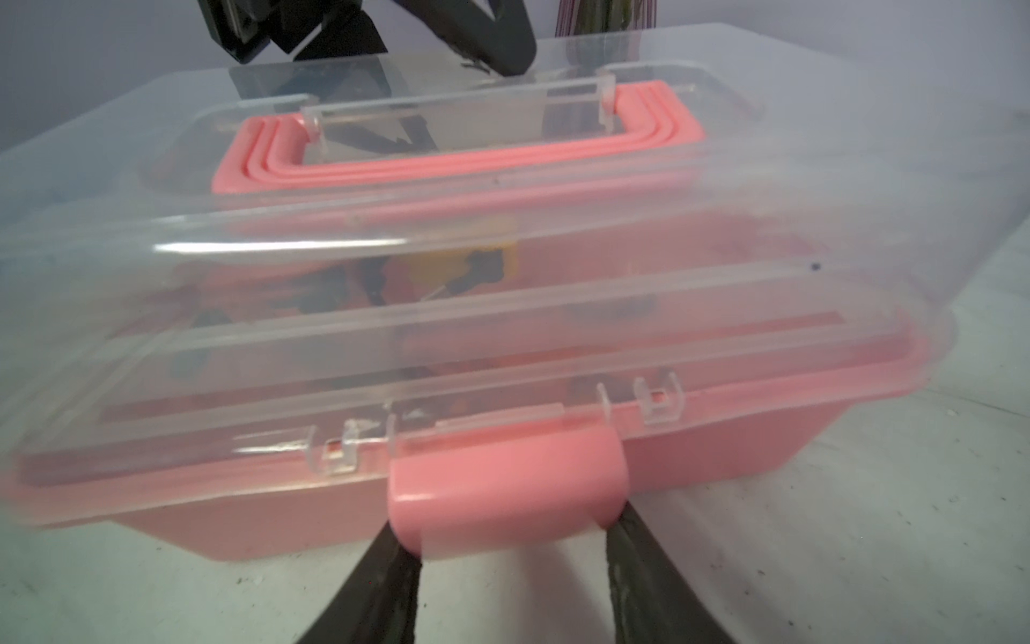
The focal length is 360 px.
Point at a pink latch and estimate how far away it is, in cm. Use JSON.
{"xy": [508, 489], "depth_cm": 7.4}
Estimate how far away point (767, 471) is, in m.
0.155
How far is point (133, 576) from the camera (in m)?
0.135
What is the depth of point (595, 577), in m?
0.132
